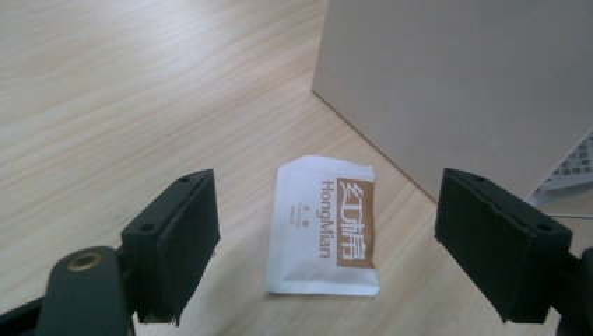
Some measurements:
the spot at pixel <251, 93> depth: 18.1 cm
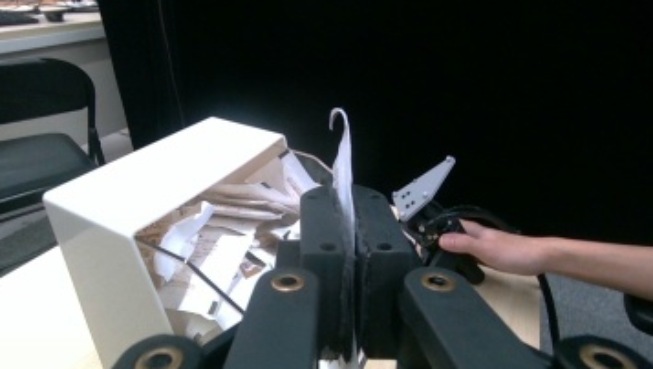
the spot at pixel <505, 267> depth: 46.8 cm
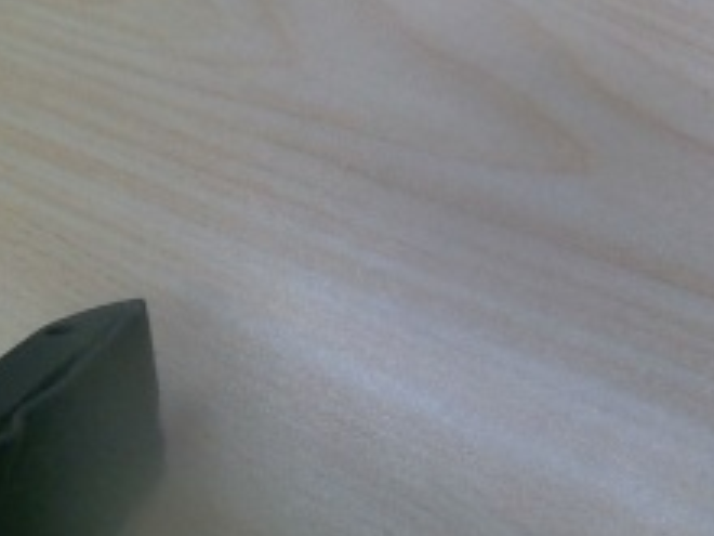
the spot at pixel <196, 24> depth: 16.0 cm
